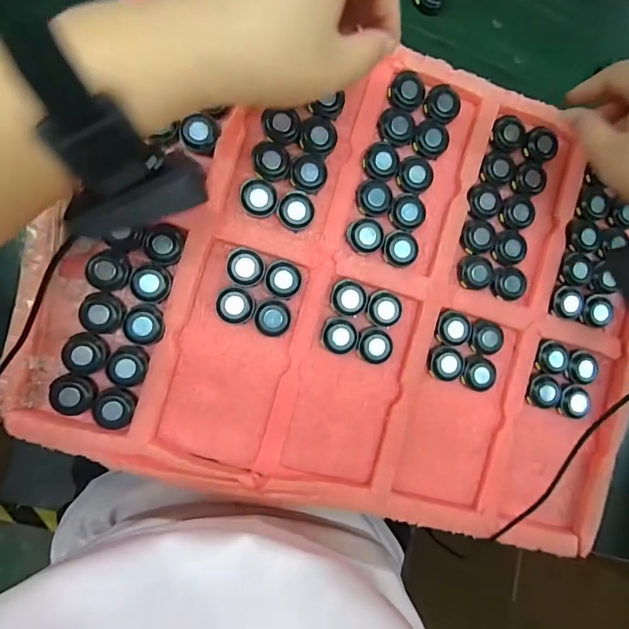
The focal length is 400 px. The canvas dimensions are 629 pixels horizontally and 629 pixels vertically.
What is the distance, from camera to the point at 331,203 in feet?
1.069

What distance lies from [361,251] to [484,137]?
0.147m

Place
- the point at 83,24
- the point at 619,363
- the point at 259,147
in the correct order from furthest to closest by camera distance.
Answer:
the point at 619,363
the point at 259,147
the point at 83,24

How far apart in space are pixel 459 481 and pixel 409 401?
0.288ft

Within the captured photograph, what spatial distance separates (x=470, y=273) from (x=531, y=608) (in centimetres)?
68.4

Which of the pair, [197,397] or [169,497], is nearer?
[197,397]

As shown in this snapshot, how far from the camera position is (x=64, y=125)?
0.511 feet

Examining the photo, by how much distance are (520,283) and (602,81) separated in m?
0.156

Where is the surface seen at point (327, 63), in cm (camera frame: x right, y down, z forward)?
(0.6, -12.2, 18.8)

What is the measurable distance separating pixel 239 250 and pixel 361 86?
17.0cm

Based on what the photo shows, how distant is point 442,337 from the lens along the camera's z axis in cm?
33.4

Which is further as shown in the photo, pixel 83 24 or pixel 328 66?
pixel 328 66

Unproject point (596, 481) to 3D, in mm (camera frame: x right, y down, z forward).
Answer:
(256, 151, 355)

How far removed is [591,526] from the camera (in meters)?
0.356

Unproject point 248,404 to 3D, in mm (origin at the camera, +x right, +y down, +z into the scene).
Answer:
(-52, 72, 330)

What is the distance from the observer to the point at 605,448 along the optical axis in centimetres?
35.0

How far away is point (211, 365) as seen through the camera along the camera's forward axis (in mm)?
328

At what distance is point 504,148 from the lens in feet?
1.103

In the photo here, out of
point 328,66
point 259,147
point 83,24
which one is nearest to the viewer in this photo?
point 83,24

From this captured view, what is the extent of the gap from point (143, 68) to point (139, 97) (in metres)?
0.011

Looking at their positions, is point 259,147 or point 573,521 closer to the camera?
point 259,147

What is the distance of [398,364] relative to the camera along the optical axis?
1.130 feet

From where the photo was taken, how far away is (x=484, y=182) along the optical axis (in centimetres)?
33.1
